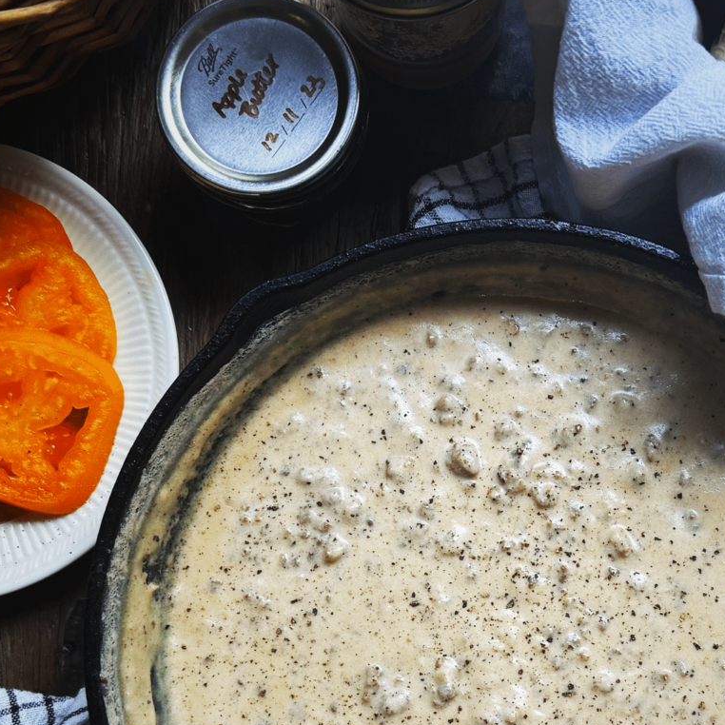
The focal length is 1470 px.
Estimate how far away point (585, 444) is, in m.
0.52
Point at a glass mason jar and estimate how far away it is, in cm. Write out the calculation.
Pixel: (262, 104)
Opposite edges: (224, 0), (303, 215)
Span in pixels = sqrt((303 - 224)^2 + (215 - 0)^2) = 229 px
True span: about 8.1 cm
Depth = focal length * true span / span in pixels = 1470 * 8.1 / 229 = 52.0 cm
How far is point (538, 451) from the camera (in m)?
0.52
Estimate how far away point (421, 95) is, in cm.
55.7
